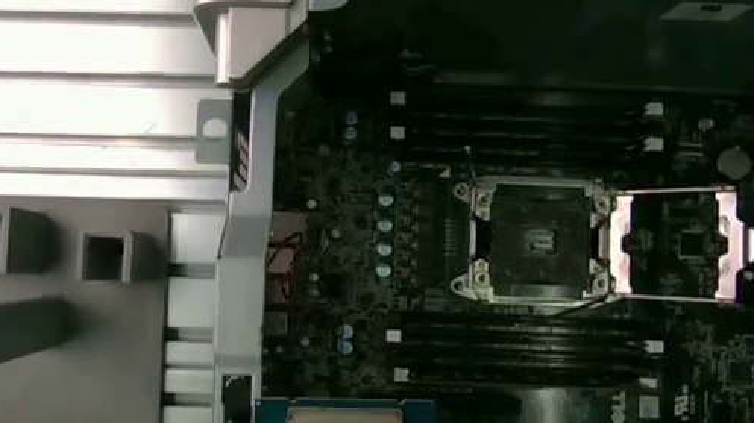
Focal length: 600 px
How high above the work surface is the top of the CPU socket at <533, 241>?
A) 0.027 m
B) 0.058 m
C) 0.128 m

A

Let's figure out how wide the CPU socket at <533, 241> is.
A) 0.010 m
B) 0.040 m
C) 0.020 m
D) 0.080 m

D

